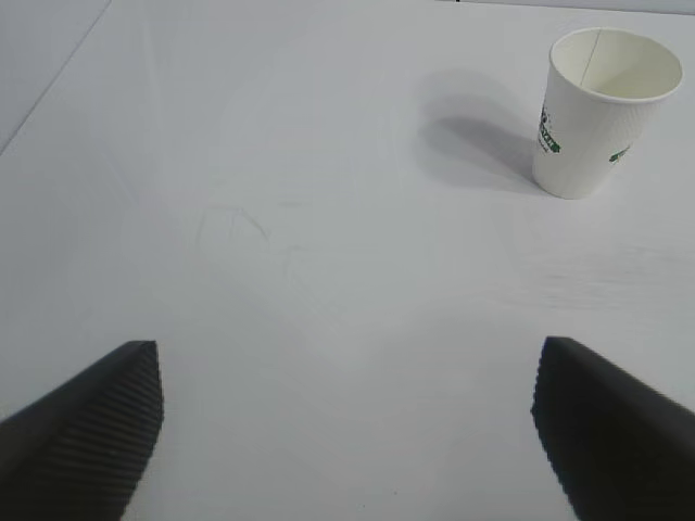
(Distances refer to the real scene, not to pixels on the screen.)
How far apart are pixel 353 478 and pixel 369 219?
0.206 m

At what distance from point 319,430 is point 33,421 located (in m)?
0.298

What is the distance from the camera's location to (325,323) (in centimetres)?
41.2

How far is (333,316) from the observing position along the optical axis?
416mm

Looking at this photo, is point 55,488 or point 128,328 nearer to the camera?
point 55,488

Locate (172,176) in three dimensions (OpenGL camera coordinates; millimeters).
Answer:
(-163, 62, -503)

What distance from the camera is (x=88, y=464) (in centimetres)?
9.3

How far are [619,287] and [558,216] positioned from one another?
2.99 inches

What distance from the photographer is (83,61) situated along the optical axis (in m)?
0.605

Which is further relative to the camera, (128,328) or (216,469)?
(128,328)

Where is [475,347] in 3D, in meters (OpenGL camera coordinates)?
(0.086, -0.072, -0.399)

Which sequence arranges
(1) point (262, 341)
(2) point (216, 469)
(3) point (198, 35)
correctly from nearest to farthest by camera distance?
(2) point (216, 469)
(1) point (262, 341)
(3) point (198, 35)

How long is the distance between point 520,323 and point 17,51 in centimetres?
53.4

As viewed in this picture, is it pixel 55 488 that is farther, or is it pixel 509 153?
pixel 509 153

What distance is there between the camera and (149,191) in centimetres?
49.2

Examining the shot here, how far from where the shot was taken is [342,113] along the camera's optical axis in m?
0.550

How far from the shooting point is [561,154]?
45.0 cm

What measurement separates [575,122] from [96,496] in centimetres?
40.1

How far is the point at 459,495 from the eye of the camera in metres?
0.343

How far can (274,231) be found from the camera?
0.464m

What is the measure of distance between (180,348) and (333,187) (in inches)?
7.39

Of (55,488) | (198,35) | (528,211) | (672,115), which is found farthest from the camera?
(198,35)

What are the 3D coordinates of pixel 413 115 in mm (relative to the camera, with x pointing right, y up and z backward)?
(57, 127, -548)
